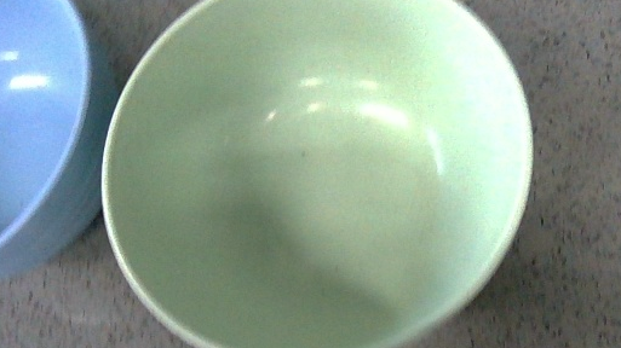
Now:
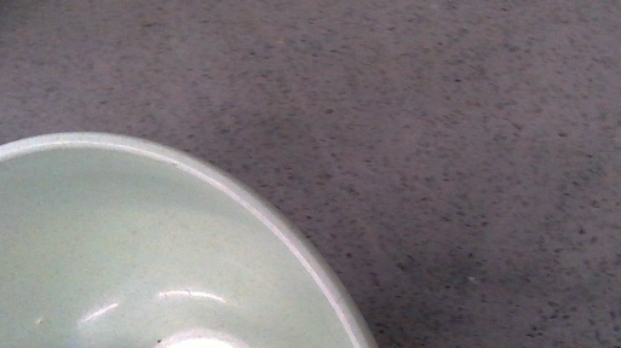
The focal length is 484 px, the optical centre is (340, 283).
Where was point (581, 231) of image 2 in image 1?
out of view
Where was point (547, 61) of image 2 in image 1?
out of view
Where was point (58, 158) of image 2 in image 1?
moved
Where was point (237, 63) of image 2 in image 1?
out of view
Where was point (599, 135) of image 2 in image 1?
out of view
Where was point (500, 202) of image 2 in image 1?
out of view
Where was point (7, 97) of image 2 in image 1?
out of view
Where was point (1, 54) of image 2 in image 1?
out of view
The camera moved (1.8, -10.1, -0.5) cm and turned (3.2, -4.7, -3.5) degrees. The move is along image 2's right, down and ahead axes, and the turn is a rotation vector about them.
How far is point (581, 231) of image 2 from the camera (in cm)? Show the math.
In image 1: out of view, so can't triangulate
Depth ≈ 21.1 cm
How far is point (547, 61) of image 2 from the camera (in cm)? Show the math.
In image 1: out of view, so can't triangulate
Depth ≈ 23.5 cm
